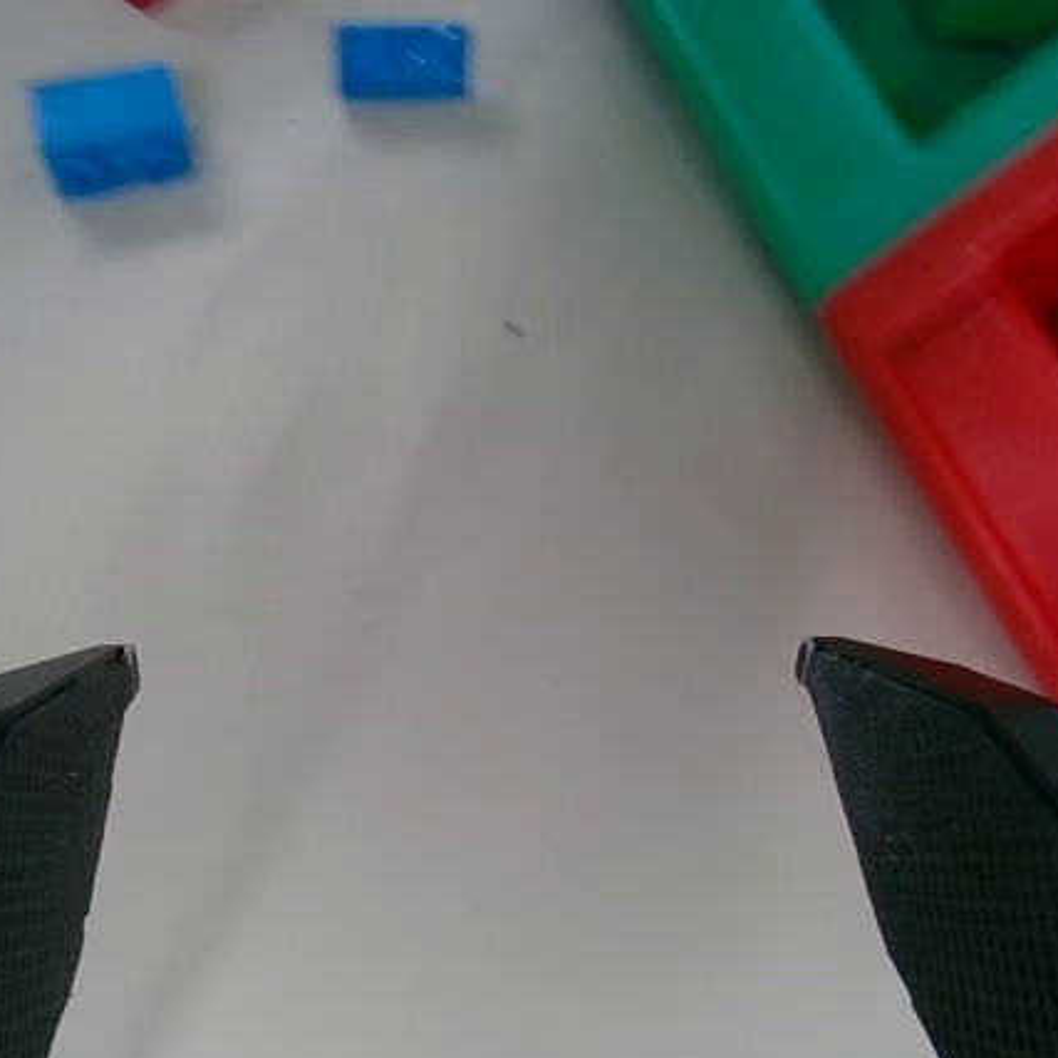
Prompt: If one person said the blue block seen at [112, 130] is left of the red block seen at [1039, 345] and another said the red block seen at [1039, 345] is left of the blue block seen at [112, 130], which claim would be wrong, the first claim or the second claim?
Response: The second claim.

Prompt: Measured horizontally, which is nearer the right border of the photo: the red block seen at [1039, 345] or the blue block seen at [112, 130]?
Response: The red block.

